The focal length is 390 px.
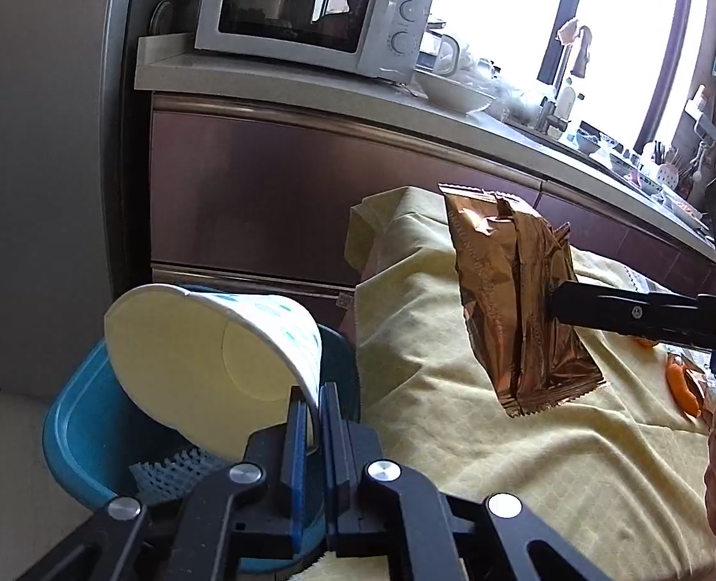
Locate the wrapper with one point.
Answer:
(515, 312)

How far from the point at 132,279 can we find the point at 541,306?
714 millimetres

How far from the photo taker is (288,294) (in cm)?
73.6

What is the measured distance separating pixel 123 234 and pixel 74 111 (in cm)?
25.1

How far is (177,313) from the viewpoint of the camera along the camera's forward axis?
0.130 metres

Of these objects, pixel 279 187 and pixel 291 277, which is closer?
pixel 279 187

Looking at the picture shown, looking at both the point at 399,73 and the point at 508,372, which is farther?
the point at 399,73

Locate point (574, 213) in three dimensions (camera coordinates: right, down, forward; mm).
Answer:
(471, -164, 739)

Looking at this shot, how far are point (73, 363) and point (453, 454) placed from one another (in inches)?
31.14

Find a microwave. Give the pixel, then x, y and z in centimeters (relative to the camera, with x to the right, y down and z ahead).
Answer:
(305,14), at (-8.1, -52.2, 60.1)

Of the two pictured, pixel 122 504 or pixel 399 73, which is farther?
pixel 399 73

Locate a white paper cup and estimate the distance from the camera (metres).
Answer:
[204,363], 0.147 metres

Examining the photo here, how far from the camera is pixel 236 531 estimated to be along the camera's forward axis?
0.060 meters

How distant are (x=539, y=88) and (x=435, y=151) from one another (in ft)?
2.448

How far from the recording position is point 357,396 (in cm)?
26.2

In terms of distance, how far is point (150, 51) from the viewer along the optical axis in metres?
0.443

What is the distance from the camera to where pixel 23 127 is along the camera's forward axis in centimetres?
36.4

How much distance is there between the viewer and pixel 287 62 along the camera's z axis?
0.702m

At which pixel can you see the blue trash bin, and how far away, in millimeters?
(84, 426), 204 millimeters

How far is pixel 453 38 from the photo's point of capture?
2.983ft

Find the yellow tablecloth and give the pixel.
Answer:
(527, 457)

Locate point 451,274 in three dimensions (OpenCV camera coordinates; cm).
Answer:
(7.8, -1.4, 32.0)
